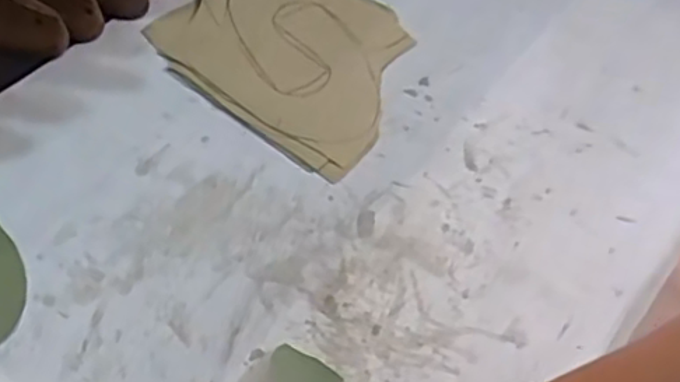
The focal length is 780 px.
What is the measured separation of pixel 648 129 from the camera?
774 mm

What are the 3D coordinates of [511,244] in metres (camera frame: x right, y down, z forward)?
(0.144, 0.046, 0.675)

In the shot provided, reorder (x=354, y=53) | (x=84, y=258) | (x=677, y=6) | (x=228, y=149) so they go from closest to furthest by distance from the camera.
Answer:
(x=84, y=258)
(x=228, y=149)
(x=354, y=53)
(x=677, y=6)

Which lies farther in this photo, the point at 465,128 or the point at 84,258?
the point at 465,128

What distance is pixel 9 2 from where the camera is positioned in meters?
0.715

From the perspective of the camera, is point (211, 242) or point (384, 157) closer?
point (211, 242)

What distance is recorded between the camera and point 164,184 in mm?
670

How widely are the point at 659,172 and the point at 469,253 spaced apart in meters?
0.209

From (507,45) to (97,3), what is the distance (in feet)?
1.349

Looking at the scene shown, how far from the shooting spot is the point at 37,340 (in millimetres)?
560

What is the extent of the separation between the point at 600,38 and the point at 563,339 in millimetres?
373

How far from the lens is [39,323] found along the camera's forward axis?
22.38 inches

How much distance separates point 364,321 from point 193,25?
0.367 m

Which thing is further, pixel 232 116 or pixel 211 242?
pixel 232 116

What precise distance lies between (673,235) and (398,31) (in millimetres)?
324

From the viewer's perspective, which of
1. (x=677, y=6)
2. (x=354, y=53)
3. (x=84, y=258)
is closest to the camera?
(x=84, y=258)

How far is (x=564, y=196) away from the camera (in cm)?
71.4

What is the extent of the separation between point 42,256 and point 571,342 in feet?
1.372

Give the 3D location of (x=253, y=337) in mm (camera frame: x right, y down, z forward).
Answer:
(-66, 112, 587)

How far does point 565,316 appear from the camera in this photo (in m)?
0.627

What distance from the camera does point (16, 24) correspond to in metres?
0.720

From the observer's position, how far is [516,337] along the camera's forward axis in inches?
24.12

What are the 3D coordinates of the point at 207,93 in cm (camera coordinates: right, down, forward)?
(-12.5, -9.2, 73.7)
